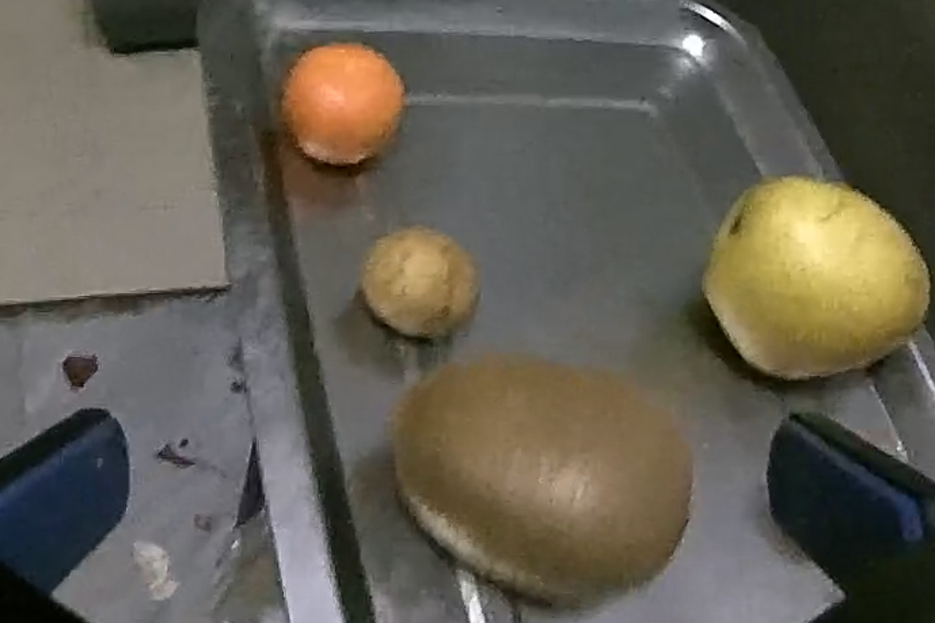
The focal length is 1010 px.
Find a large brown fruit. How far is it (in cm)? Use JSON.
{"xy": [543, 474], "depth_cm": 19.2}
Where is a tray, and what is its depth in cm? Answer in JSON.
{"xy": [292, 498], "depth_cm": 20.0}
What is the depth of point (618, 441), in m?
0.199
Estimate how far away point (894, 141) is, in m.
0.378
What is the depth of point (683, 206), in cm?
31.4
